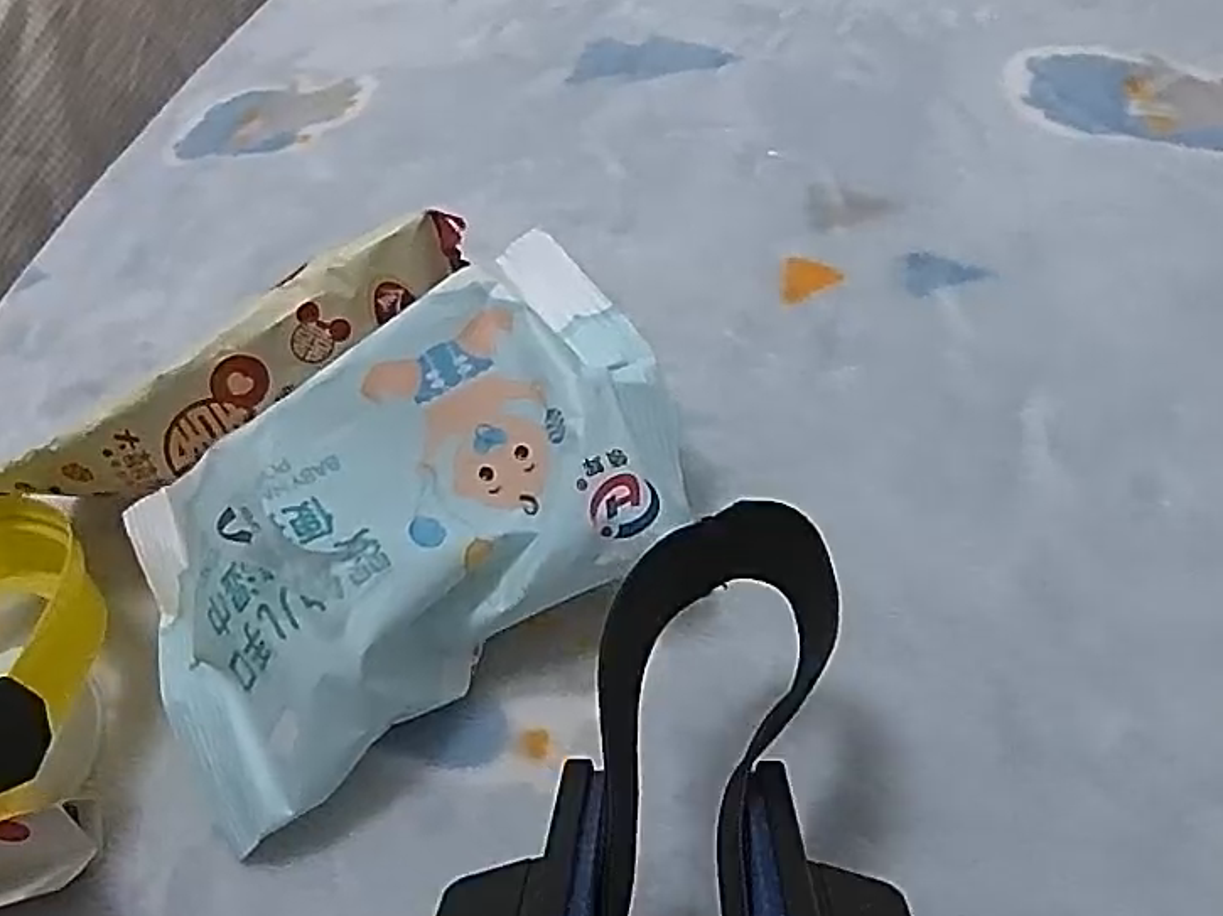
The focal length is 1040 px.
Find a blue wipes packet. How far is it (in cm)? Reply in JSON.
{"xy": [402, 515], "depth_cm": 16.2}
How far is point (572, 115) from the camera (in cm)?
28.3
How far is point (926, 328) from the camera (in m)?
0.205
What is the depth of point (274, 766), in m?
0.157
